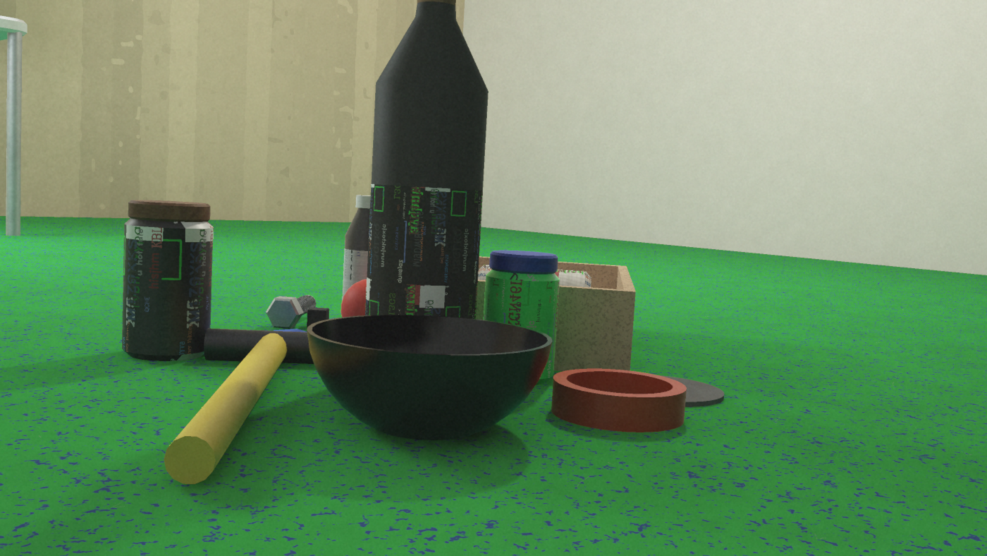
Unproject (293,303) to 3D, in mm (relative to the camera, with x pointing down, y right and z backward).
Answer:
(26, -209, -953)

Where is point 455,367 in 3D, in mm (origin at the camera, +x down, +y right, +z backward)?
(51, -22, -518)

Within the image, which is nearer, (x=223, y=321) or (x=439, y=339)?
(x=439, y=339)

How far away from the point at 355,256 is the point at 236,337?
22.4cm

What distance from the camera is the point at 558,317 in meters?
0.808

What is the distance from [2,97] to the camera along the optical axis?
265.9 cm

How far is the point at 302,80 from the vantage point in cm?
339.7

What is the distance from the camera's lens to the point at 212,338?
0.758 meters

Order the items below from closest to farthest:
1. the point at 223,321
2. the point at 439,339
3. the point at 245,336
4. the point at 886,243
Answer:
the point at 439,339 < the point at 245,336 < the point at 223,321 < the point at 886,243

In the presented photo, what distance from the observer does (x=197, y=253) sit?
2.480 feet

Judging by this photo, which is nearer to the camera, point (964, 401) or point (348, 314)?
point (964, 401)

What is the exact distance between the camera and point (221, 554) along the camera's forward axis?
376mm

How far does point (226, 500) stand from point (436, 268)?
28.4cm

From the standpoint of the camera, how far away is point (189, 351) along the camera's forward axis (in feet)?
2.490

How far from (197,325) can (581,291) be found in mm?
329

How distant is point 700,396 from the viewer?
0.720 metres

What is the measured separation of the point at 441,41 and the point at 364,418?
29.5 cm

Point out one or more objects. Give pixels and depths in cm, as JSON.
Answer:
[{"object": "hammer", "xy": [232, 396], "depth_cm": 54.4}, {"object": "bolt", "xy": [289, 310], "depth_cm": 95.1}]
